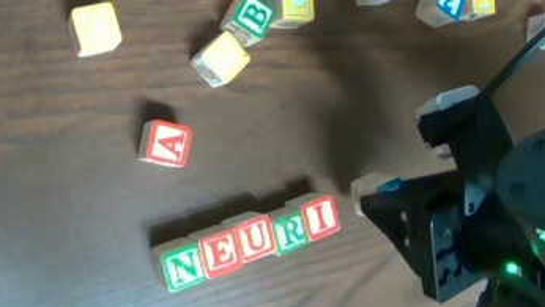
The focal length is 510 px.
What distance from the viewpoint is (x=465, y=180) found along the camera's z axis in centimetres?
34.6

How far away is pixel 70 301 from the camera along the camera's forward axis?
1.208 ft

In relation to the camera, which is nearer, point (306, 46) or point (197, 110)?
point (197, 110)

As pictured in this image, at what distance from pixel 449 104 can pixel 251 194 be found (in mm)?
175

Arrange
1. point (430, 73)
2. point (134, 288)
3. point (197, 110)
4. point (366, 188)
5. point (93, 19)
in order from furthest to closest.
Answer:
point (430, 73) → point (366, 188) → point (197, 110) → point (134, 288) → point (93, 19)

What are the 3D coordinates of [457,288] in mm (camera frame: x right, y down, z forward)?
(123, 91, 362)

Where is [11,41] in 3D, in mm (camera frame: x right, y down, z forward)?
(-190, -81, 351)

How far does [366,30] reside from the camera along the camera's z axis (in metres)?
0.492

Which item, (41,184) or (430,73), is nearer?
(41,184)

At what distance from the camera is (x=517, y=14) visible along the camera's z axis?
1.928ft

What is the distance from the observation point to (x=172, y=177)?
1.325 ft

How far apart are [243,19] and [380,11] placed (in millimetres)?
165

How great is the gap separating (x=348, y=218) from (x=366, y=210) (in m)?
0.046

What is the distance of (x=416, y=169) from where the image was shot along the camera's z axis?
51.6cm

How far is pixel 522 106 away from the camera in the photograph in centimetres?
58.7

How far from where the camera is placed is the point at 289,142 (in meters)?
0.452

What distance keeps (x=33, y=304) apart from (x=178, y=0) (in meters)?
0.257

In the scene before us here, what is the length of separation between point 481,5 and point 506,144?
0.735 feet

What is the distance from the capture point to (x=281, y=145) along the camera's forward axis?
449 millimetres

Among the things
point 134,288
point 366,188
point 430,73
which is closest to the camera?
point 134,288

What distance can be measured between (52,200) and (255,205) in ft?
0.537

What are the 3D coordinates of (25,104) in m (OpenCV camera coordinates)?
(-0.179, -0.035, 0.355)

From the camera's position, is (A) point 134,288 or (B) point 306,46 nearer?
(A) point 134,288
